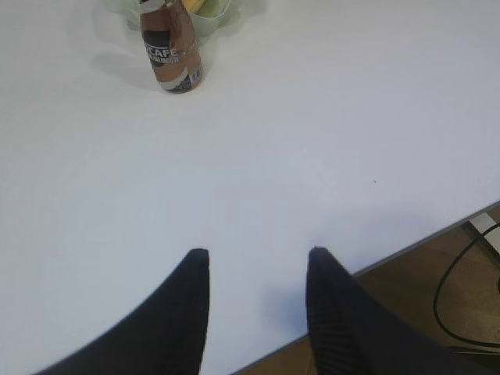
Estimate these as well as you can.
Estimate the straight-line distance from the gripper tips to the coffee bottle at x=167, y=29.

349 millimetres.

